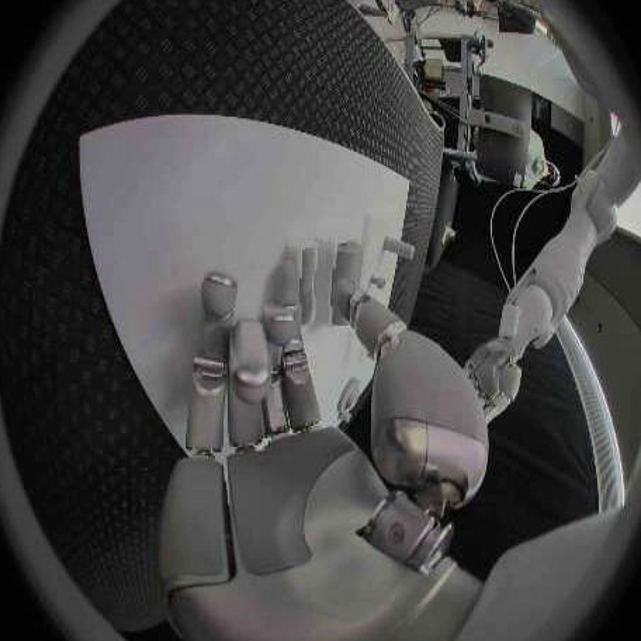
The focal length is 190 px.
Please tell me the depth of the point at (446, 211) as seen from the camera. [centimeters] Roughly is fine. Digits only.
111
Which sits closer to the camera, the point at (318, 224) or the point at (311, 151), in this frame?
point at (311, 151)
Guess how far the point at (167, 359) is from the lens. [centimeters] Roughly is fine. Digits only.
9
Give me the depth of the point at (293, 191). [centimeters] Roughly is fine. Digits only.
12
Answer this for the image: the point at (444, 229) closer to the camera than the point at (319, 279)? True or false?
false
